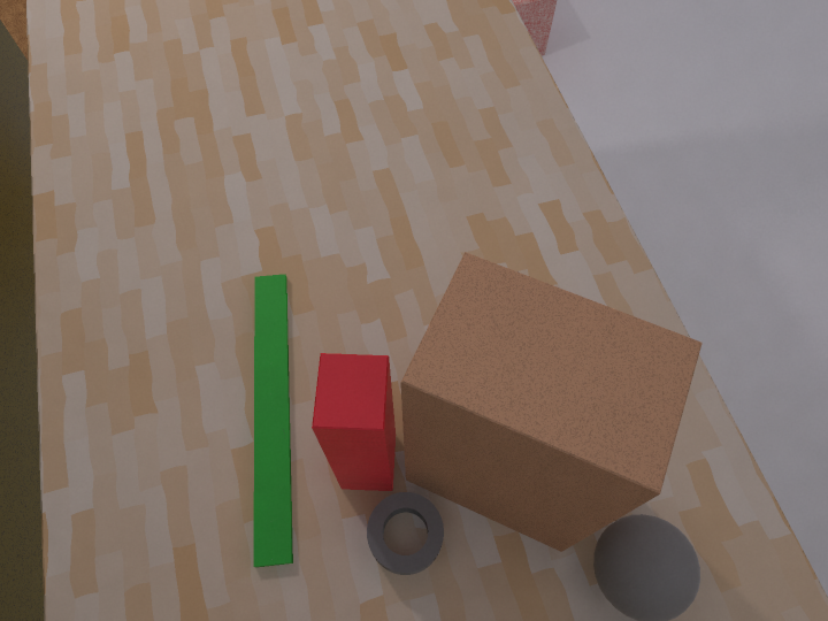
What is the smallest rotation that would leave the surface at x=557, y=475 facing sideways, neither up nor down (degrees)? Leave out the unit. 0
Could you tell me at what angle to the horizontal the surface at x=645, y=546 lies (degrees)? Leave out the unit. 22
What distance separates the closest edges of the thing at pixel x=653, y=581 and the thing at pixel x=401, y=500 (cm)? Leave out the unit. 10.2
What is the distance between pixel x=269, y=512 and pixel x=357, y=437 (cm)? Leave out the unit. 15.7
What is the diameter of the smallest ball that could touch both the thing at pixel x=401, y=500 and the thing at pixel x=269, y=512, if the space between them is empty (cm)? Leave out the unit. 5.5
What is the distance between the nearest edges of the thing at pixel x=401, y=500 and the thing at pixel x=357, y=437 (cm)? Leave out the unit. 0.6
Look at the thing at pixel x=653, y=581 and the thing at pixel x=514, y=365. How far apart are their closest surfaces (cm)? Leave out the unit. 1.6
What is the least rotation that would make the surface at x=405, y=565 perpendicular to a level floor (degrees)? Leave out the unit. 90
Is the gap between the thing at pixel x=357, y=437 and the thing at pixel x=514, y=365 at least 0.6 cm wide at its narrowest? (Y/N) Y
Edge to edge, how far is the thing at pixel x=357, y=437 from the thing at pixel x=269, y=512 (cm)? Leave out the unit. 3.7
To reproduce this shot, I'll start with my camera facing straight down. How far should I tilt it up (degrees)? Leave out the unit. 27
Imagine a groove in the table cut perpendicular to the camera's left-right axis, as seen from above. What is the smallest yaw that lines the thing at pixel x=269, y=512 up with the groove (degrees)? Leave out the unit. 6
